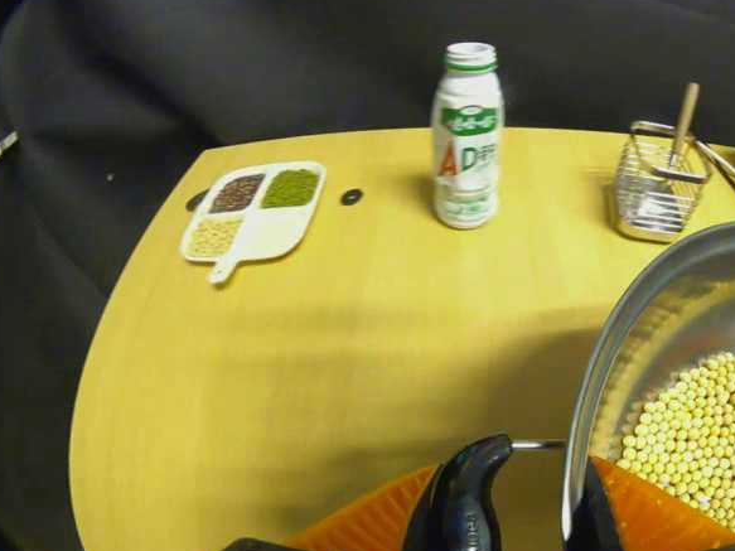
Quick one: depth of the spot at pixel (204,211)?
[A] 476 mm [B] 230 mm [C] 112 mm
[A]

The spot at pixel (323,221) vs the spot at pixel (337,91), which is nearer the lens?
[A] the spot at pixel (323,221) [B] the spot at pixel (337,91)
[A]

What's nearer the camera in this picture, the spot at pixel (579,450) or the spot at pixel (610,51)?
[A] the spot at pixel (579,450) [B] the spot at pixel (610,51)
[A]

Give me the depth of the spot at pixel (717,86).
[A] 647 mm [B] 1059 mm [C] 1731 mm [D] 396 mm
[D]

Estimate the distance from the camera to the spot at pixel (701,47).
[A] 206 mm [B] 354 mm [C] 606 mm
[B]

